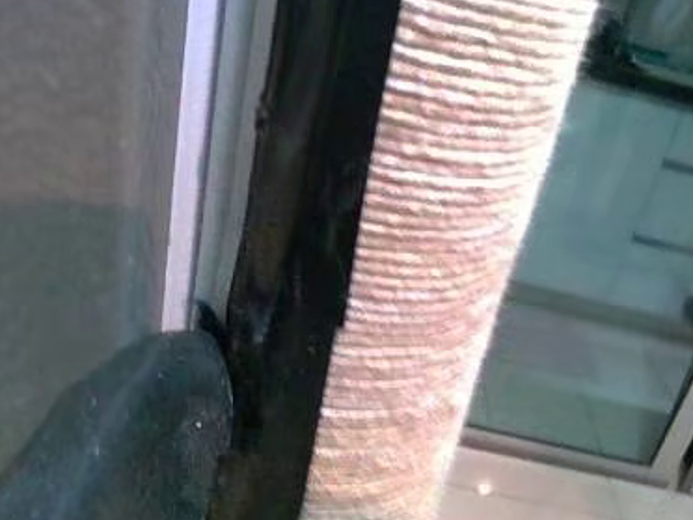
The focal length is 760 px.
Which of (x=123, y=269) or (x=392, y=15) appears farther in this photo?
(x=123, y=269)

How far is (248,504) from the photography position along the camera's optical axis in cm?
10.3

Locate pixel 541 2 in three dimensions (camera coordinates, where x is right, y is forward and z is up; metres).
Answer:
(0.021, 0.079, 0.027)

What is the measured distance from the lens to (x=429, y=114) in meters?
0.082

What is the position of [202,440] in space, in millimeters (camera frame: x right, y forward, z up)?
(-17, 90, -21)

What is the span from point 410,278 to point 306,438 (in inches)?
1.03

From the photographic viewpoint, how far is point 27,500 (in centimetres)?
6.4

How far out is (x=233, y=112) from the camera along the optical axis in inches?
3.39

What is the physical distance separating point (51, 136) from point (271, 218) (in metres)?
0.028

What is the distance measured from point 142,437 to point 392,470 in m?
0.046

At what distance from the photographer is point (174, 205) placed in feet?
0.311

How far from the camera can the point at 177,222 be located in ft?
0.314

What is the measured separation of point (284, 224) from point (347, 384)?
2.3 centimetres

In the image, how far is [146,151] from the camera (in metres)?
0.092

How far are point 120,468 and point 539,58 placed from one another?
0.061 m

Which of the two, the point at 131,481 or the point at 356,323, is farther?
the point at 356,323

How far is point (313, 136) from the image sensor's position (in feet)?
0.267

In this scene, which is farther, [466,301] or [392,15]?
[466,301]

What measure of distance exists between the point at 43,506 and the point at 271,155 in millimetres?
41

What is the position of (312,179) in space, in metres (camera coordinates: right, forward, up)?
(-0.004, 0.084, 0.009)

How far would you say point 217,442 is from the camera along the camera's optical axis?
9.5 cm
